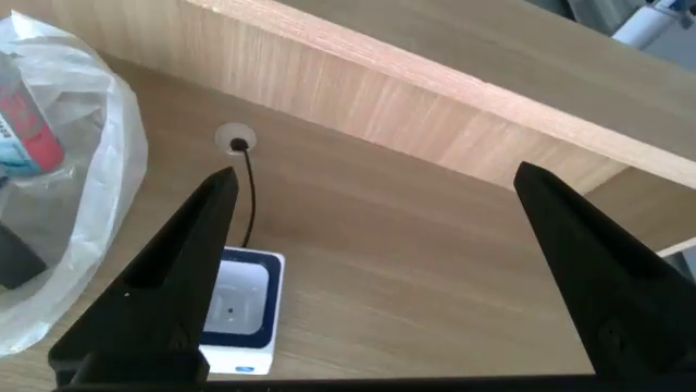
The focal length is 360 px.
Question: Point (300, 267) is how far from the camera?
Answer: 0.465 metres

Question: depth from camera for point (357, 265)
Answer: 0.494 metres

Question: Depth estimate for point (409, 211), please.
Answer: 0.572 metres

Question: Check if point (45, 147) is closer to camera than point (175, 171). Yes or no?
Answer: yes

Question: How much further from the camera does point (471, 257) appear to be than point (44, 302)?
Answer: 0.230 metres

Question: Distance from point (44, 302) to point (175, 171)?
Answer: 0.202 metres

